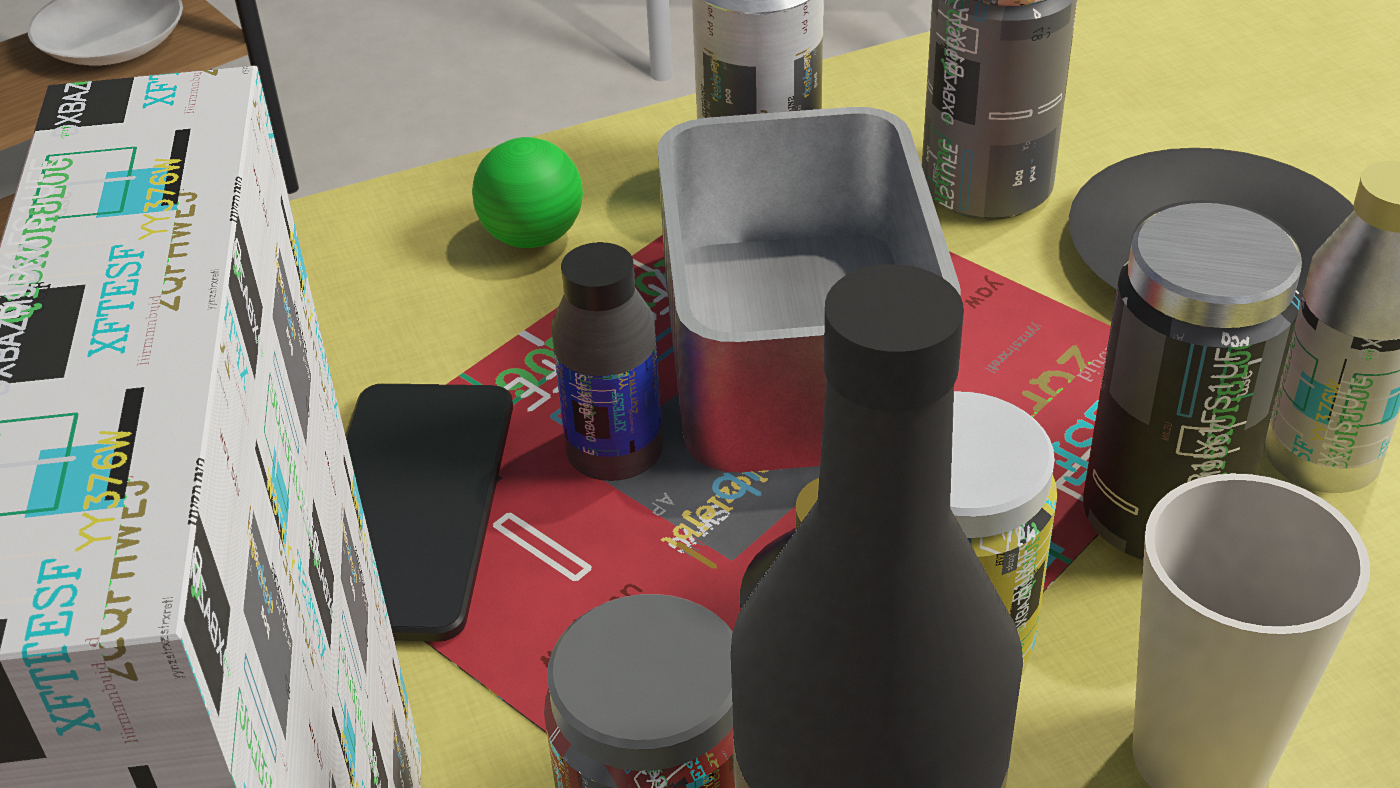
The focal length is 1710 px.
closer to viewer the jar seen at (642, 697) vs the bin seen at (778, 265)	jar
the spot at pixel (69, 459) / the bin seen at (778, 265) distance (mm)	556
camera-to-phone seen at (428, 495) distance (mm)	744
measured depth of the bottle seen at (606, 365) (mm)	713
